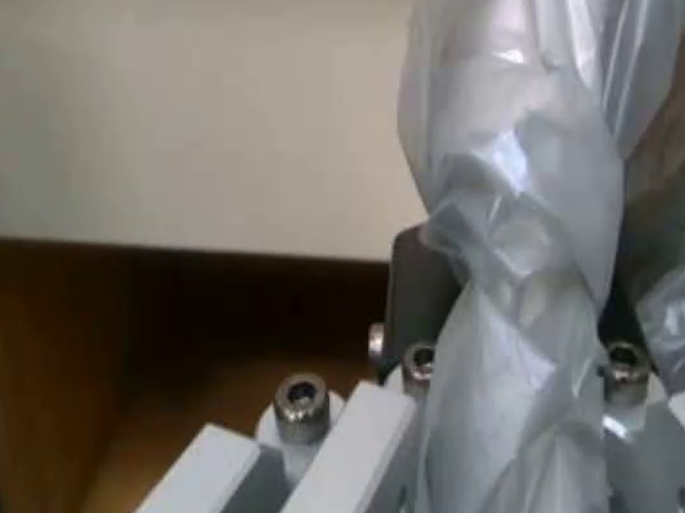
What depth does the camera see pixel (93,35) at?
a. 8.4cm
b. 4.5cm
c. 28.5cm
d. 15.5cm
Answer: c
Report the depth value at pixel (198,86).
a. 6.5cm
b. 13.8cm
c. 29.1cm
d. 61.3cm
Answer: c
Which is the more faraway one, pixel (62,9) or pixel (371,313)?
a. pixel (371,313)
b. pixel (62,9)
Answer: a
